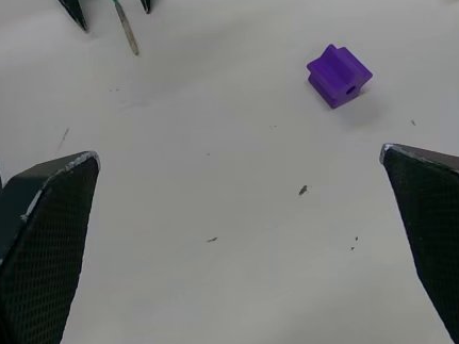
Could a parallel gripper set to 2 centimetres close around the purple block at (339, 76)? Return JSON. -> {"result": false}
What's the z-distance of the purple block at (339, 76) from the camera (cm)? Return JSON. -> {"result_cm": 27.1}
